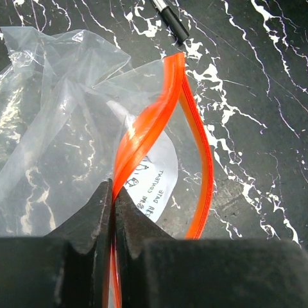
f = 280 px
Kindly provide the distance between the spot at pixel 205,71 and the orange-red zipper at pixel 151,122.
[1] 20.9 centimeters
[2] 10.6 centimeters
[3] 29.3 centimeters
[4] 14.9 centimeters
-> [1] 20.9 centimeters
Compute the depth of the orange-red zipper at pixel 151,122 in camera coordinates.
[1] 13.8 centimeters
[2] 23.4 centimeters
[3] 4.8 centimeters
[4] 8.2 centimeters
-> [1] 13.8 centimeters
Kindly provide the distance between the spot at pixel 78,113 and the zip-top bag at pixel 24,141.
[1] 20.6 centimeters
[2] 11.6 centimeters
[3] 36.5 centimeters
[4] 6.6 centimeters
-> [4] 6.6 centimeters
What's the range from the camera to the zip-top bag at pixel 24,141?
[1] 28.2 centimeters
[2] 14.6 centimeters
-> [1] 28.2 centimeters
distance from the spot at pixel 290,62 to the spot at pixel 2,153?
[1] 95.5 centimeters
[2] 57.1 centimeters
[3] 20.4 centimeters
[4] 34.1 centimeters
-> [4] 34.1 centimeters
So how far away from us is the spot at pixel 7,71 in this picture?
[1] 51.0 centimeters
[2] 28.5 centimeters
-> [2] 28.5 centimeters
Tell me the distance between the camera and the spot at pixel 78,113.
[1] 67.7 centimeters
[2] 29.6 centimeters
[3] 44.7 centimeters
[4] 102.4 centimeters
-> [2] 29.6 centimeters
